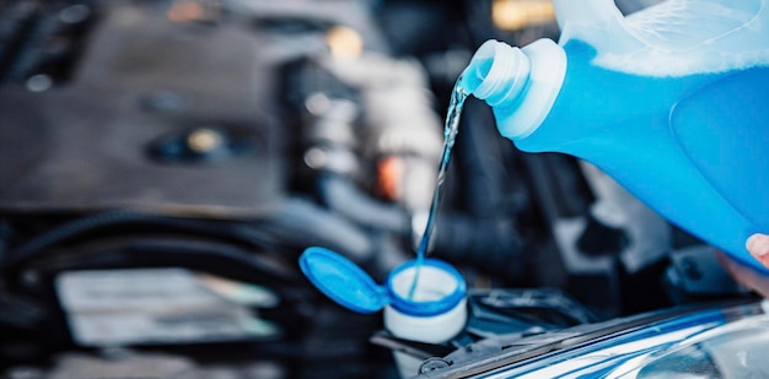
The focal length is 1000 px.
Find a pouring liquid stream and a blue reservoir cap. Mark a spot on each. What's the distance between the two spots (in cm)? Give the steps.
Pouring liquid stream: pixel (440, 176), depth ≈ 59.0 cm
Blue reservoir cap: pixel (343, 280), depth ≈ 57.1 cm
Gap in the image plane ≈ 8.2 cm
Depth gap = 59.0 - 57.1 = 1.9 cm
Distance = √(gap in the image plane² + depth gap²) = √(8.2² + 1.9²) = 8.4 cm
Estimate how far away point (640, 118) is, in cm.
54.1
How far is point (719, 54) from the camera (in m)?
0.540
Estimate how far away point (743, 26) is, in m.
0.543
